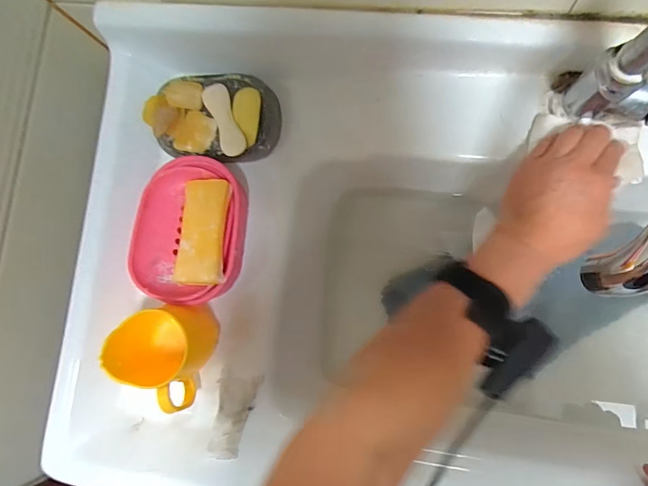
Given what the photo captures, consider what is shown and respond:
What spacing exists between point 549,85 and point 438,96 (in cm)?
11.0

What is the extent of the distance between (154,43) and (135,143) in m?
0.111

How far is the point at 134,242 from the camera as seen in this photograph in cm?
42.8

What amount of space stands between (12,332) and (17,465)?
0.506 feet

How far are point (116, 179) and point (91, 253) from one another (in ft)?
0.282

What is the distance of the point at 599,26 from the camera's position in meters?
0.330

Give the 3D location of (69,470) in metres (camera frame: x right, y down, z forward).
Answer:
(-0.254, 0.229, 0.424)

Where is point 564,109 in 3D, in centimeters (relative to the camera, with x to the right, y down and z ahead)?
(23.1, -12.8, 36.0)

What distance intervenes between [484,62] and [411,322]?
0.929 feet

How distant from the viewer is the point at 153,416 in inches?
18.09

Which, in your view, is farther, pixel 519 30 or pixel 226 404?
pixel 226 404

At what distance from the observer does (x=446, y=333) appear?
26.9 cm

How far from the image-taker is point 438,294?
0.274 m

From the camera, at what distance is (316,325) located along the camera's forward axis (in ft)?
1.631

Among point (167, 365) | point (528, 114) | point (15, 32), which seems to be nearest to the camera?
point (528, 114)

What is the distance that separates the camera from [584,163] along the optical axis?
31.6cm

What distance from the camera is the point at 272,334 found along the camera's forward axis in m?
0.451

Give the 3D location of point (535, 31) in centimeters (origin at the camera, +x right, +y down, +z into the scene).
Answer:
(19.2, -19.2, 34.2)

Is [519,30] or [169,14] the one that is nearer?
[519,30]

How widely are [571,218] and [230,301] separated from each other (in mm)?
345

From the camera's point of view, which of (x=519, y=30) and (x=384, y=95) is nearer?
(x=519, y=30)

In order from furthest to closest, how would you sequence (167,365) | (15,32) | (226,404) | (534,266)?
(15,32) → (167,365) → (226,404) → (534,266)

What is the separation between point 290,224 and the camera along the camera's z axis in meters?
0.462
